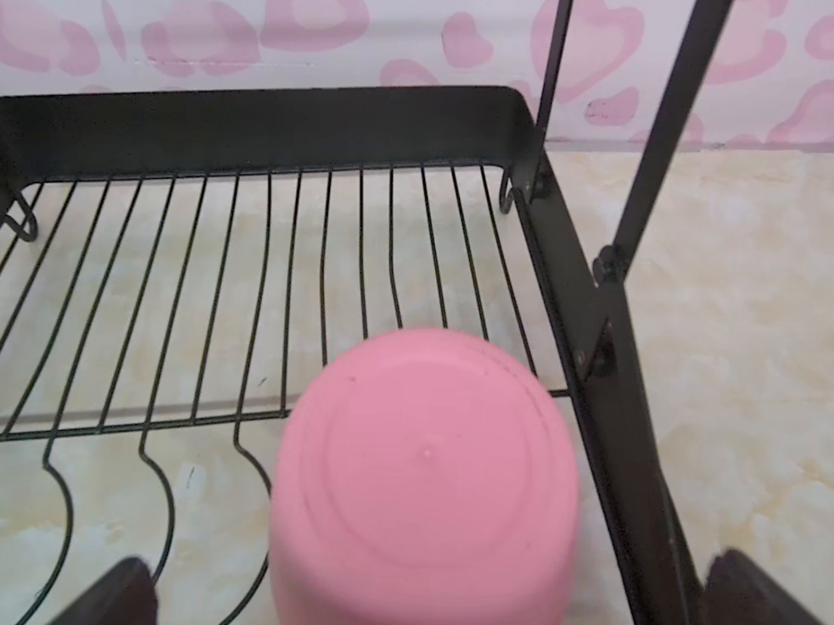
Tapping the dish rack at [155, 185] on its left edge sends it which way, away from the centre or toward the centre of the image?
toward the centre
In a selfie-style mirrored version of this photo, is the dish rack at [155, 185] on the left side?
no
